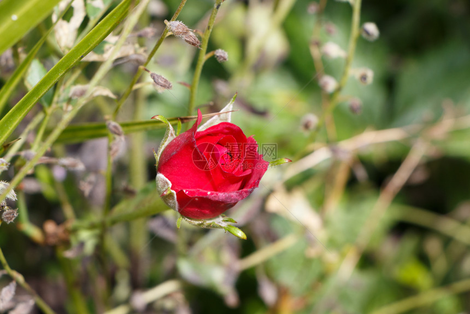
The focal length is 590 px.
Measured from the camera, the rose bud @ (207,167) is 17.6cm away.
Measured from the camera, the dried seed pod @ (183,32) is 18.1cm away.
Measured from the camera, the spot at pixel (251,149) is 17.7cm away.
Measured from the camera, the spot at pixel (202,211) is 17.5cm away.
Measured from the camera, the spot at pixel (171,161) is 17.7cm away.
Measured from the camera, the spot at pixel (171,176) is 17.9cm away.
